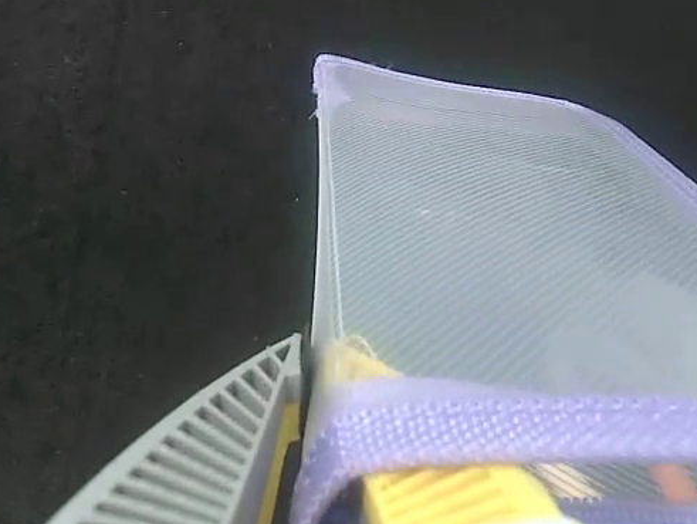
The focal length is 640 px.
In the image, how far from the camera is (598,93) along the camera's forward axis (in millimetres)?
342

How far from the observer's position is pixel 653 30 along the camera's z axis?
1.175 ft

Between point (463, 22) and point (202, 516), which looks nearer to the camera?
point (202, 516)

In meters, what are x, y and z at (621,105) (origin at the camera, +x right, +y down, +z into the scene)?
(0.149, -0.086, 0.342)

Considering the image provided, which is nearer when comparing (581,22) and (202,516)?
(202,516)

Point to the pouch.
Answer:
[503,274]

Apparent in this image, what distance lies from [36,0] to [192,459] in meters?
0.288

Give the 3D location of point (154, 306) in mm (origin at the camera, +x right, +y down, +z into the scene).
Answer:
(-84, 19, 283)

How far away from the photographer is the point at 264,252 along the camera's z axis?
29.6 centimetres

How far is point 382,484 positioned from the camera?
3.47 inches

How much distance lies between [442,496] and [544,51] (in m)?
0.312

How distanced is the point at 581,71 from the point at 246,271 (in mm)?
212

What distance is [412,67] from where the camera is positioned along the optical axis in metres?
0.328

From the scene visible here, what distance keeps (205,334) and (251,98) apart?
115mm

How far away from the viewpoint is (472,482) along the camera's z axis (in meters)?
0.087

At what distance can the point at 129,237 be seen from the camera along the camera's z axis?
0.289 metres

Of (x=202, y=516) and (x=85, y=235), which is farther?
(x=85, y=235)

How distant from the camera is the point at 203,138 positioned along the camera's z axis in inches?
12.00
